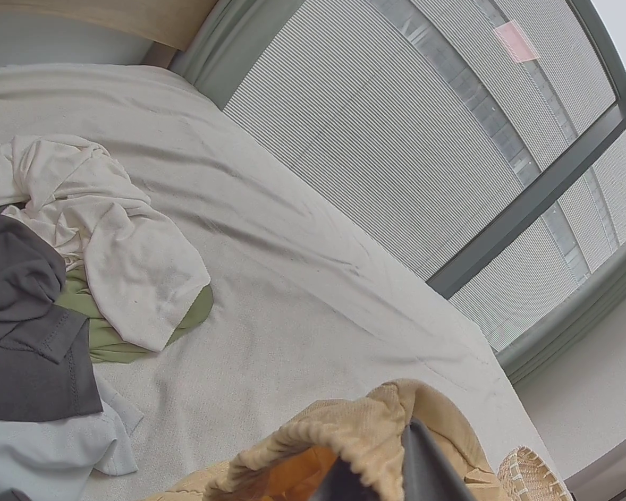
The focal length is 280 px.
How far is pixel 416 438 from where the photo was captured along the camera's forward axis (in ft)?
0.213

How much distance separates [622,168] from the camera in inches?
35.80

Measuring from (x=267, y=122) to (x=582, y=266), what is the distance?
6.345 feet

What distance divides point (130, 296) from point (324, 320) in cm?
30.6

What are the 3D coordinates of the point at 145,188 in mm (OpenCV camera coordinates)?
(-263, -97, 410)

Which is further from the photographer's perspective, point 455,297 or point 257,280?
point 455,297

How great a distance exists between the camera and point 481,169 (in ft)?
3.762

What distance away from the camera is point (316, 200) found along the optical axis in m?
1.018

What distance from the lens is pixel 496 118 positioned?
40.64 inches

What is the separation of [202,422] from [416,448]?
23.8 cm

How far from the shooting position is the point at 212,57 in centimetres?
92.2

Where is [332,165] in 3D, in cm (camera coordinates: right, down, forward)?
(7.6, -37.4, 119.6)

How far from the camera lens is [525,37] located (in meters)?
0.841

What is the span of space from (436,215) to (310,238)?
843 millimetres

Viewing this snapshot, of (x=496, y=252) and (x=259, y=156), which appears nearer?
(x=259, y=156)

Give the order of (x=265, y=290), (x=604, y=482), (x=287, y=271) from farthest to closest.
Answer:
1. (x=604, y=482)
2. (x=287, y=271)
3. (x=265, y=290)

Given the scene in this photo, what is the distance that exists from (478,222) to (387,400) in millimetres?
1477

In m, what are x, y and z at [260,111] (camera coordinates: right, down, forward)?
(-0.238, -0.575, 1.112)

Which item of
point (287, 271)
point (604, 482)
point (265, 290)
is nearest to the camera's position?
point (265, 290)

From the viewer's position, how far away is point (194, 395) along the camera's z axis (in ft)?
0.806

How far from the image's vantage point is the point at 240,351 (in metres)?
0.322

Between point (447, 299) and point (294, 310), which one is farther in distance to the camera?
point (447, 299)

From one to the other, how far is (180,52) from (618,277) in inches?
100.88
